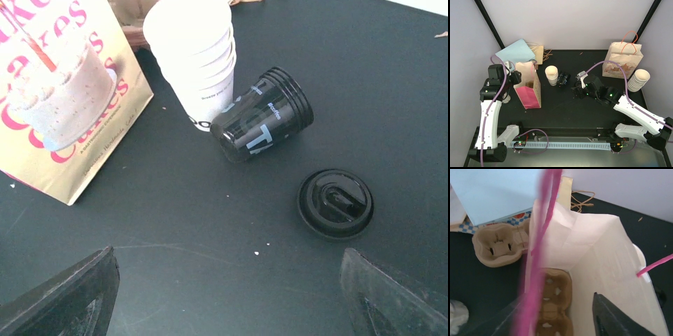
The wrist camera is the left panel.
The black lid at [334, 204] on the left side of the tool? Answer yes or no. No.
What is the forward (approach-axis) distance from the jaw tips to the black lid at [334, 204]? 192 millimetres.
